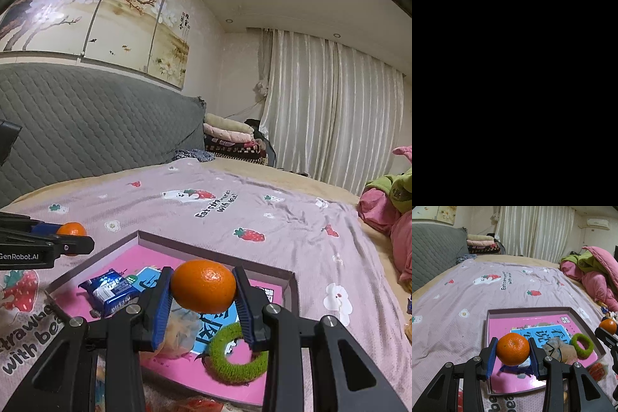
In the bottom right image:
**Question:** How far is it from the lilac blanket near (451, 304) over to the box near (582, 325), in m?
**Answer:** 0.467 metres

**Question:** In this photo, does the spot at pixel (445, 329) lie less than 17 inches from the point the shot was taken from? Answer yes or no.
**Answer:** yes

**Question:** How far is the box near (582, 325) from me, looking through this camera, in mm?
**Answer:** 268 millimetres

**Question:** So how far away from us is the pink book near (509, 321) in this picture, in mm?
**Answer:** 286 millimetres

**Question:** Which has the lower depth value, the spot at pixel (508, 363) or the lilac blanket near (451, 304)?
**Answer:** the spot at pixel (508, 363)

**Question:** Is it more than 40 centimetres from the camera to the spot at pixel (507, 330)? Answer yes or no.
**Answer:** no

